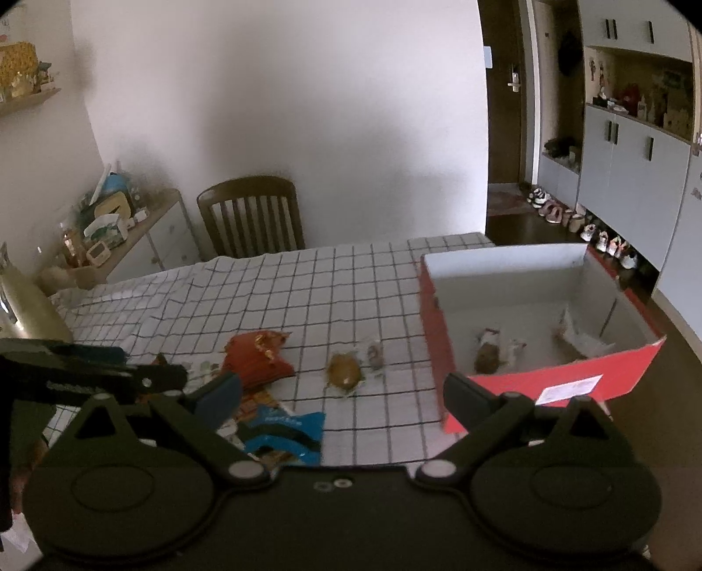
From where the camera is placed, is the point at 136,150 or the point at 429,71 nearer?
the point at 429,71

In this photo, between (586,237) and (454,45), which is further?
(586,237)

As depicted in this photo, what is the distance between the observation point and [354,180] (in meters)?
1.221

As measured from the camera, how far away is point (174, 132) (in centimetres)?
105.4

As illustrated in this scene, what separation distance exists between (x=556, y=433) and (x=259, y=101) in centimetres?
126.8

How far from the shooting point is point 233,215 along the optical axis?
127.2 cm

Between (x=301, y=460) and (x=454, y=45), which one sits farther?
(x=454, y=45)

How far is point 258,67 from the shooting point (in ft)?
3.053

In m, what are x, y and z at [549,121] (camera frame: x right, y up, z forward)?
(1.815, 1.572, 2.152)

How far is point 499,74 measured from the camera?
2.096 meters

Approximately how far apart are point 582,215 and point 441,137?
1679mm

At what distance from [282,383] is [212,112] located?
1099 millimetres

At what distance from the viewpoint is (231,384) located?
0.376 ft

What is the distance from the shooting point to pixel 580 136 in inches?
78.97

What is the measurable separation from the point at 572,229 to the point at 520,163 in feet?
3.223

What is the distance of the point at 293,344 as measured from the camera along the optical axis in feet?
1.575

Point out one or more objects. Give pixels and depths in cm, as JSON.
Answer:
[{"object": "small wrapped sweet", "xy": [373, 351], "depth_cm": 43.3}, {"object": "blue packet", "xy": [284, 428], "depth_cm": 31.4}, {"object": "sideboard", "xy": [145, 229], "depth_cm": 97.6}, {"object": "round brown pastry", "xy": [345, 370], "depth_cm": 39.5}, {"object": "red bag", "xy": [255, 357], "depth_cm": 39.4}]

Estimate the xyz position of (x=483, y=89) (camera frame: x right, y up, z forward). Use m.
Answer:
(0.529, 0.796, 0.971)
